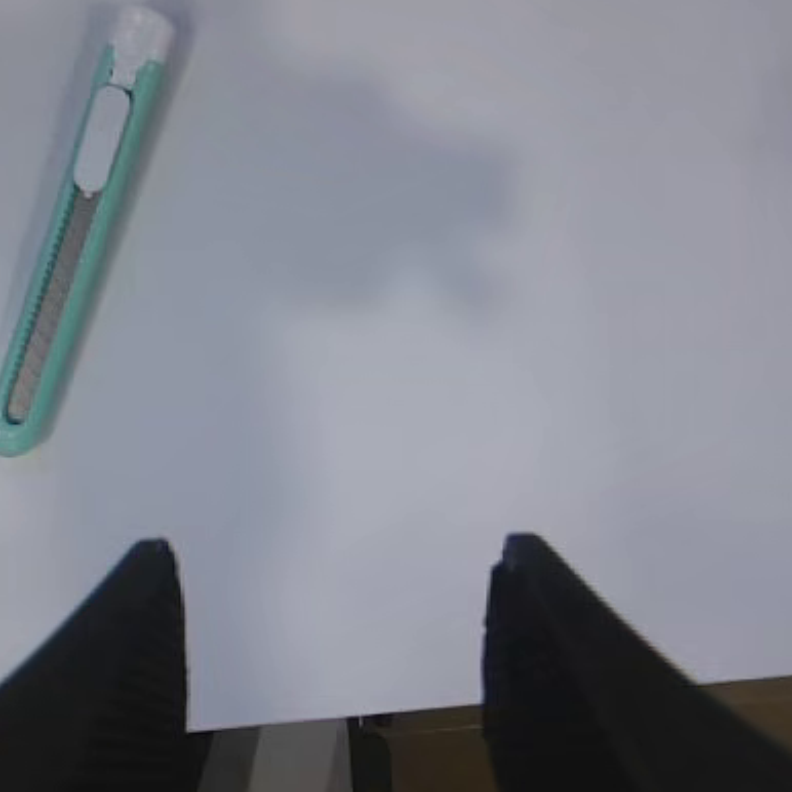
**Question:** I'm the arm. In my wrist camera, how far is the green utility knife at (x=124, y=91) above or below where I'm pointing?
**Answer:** up 0.026 m

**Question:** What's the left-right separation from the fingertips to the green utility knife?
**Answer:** left 0.051 m

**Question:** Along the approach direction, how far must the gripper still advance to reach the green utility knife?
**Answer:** 0.174 m

